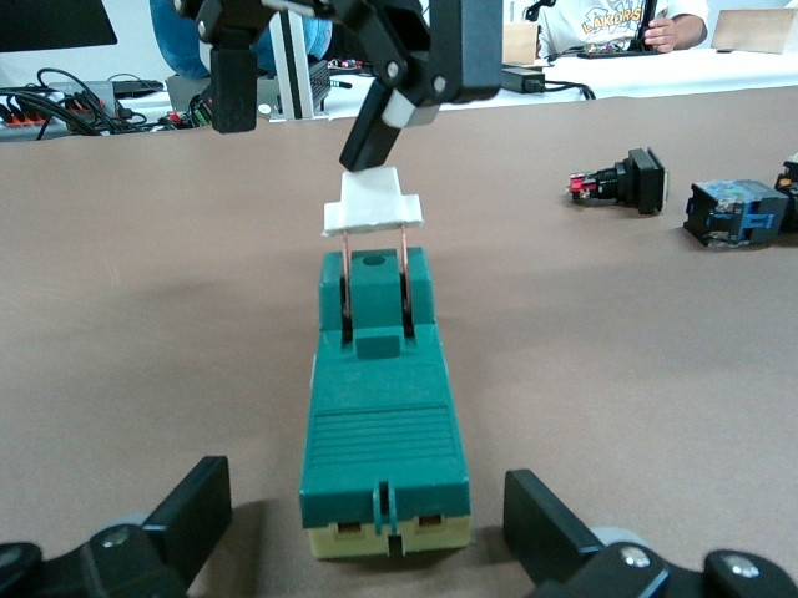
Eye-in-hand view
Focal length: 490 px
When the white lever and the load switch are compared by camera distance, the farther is the white lever.
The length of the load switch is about 106mm.
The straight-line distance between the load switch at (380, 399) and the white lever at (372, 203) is 89mm.
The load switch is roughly 42mm across.
